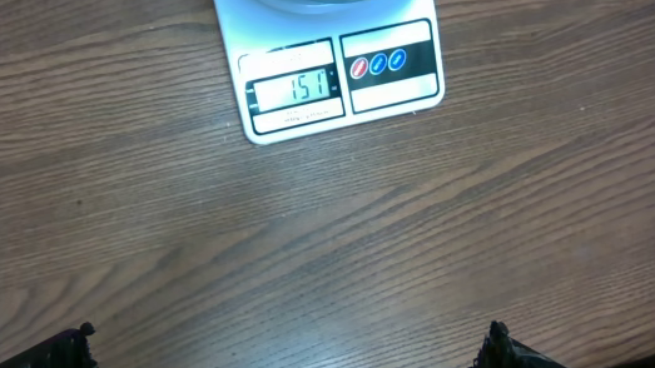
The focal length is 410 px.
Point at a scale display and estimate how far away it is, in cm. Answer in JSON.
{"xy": [303, 88], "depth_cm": 29.2}
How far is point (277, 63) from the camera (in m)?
0.286
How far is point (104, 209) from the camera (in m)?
0.302
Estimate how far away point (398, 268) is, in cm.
32.9
